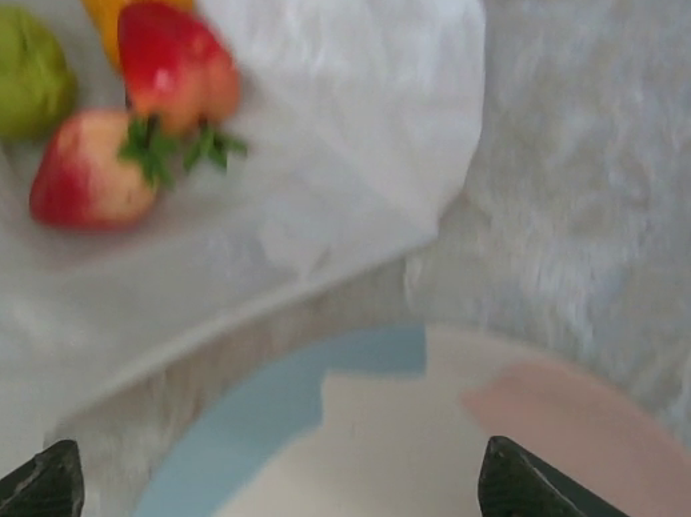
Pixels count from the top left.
For the fingers to line up with the green fruit at (x=6, y=69), the hand should shift 139 mm to the left.
Along the tool axis, the green fruit at (x=6, y=69) sits beyond the tool tip by 208 mm.
In end-effector coordinates, the vertical delta from the gripper's pointing axis to the green fruit at (x=6, y=69) is 52 mm up.
